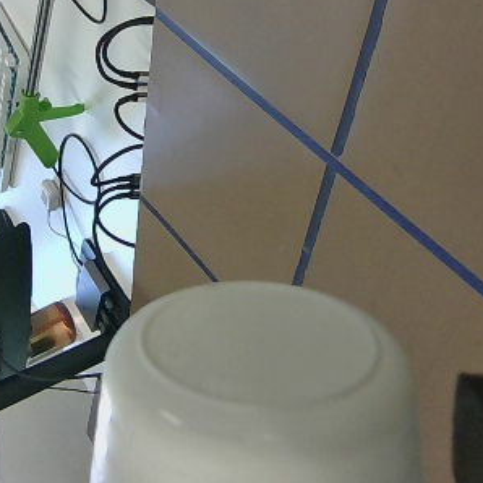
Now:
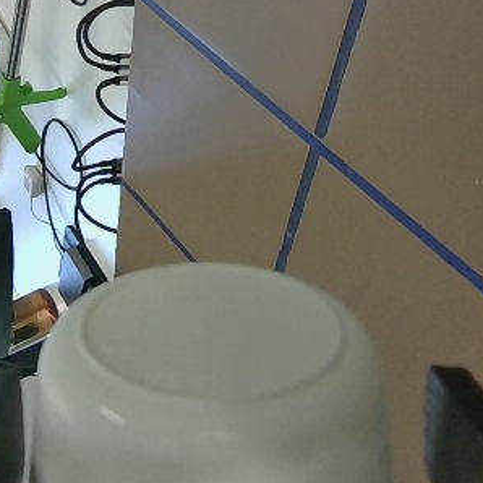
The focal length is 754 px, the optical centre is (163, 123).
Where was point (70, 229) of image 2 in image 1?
[87, 242]
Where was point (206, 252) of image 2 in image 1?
[223, 266]
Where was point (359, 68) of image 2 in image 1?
[374, 89]
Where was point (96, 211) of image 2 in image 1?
[114, 225]
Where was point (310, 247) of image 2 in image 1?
[327, 263]
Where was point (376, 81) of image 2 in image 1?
[392, 102]
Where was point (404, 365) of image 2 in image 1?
[420, 380]
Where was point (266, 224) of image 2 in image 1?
[283, 240]
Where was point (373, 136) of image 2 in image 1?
[389, 155]
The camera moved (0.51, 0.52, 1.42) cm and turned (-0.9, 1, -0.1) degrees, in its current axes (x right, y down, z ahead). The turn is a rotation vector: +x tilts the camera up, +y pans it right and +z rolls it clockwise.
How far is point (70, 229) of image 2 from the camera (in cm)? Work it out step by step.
Match in image 1: (87, 242)
Lens distortion: small
Corrected for the turn = (87, 242) rotated by (0.9, -1, 0.1) degrees = (74, 230)
Disparity in x = 74 - 70 = 4 px, too small to triangulate
Depth by eye ≈ 120.0 cm
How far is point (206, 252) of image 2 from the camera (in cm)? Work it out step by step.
Match in image 1: (223, 266)
Lens distortion: small
Corrected for the turn = (223, 266) rotated by (0.9, -1, 0.1) degrees = (209, 254)
Disparity in x = 209 - 206 = 3 px, too small to triangulate
Depth by eye ≈ 73.4 cm
